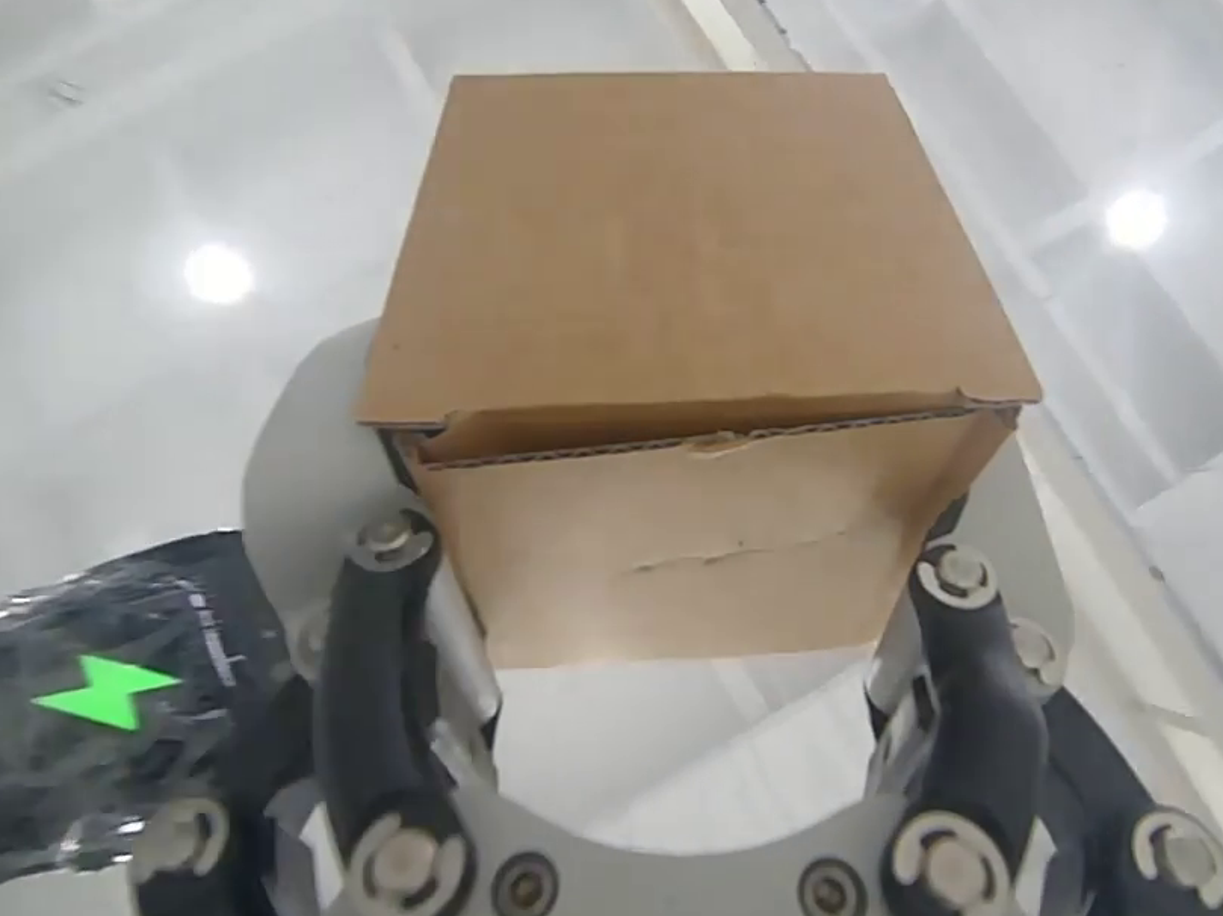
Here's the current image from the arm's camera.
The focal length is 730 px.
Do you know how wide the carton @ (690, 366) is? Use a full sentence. The real width of the carton @ (690, 366) is roughly 8.0 centimetres.
